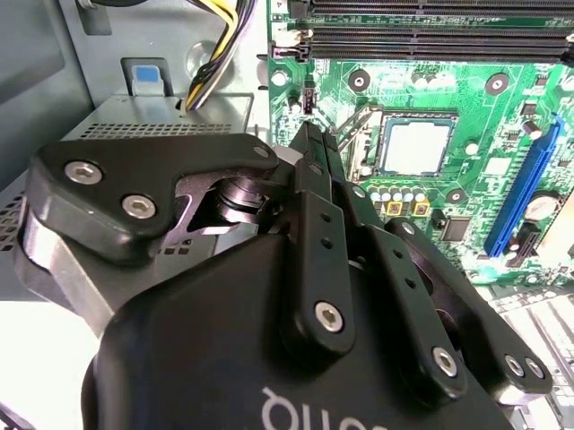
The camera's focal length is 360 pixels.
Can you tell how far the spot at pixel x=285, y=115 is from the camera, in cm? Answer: 20.7cm
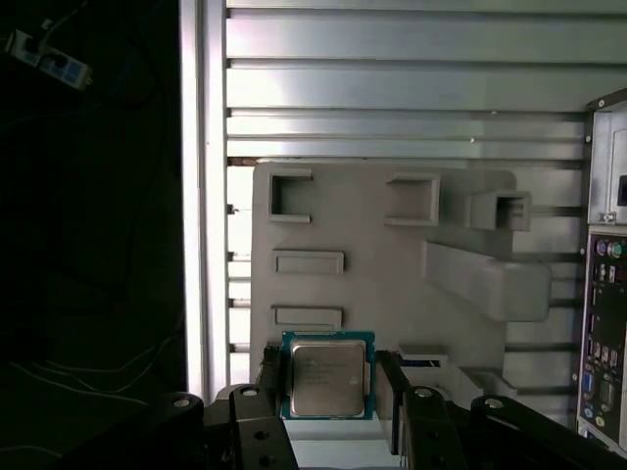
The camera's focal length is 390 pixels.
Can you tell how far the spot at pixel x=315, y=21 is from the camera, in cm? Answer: 31.4cm
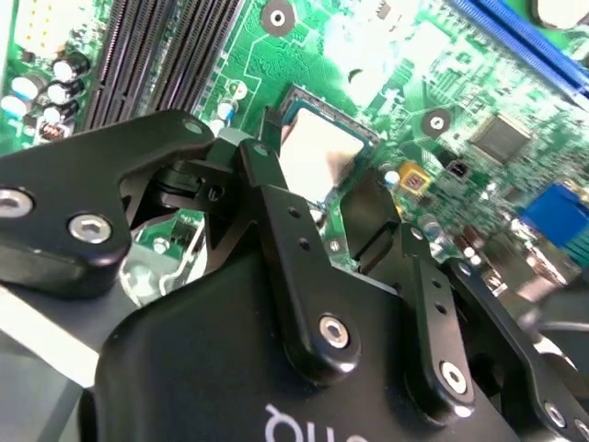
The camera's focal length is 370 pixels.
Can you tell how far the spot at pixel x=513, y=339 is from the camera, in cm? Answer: 10.3cm
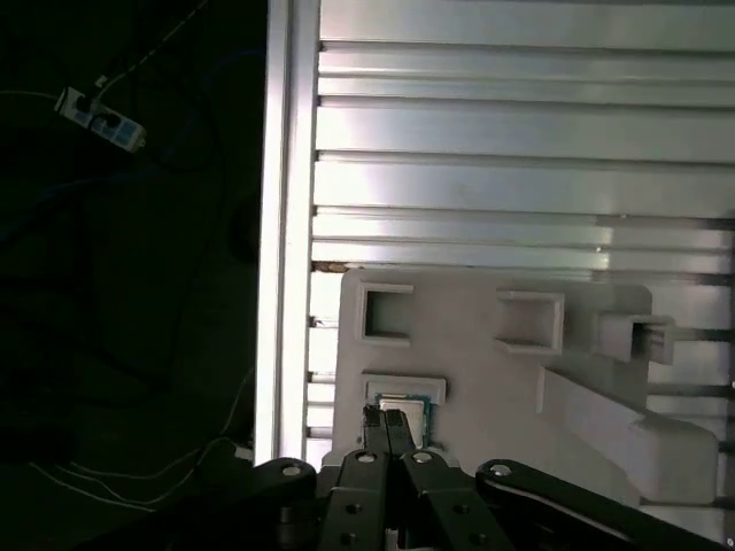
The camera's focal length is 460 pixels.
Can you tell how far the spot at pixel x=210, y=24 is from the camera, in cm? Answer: 116.8cm
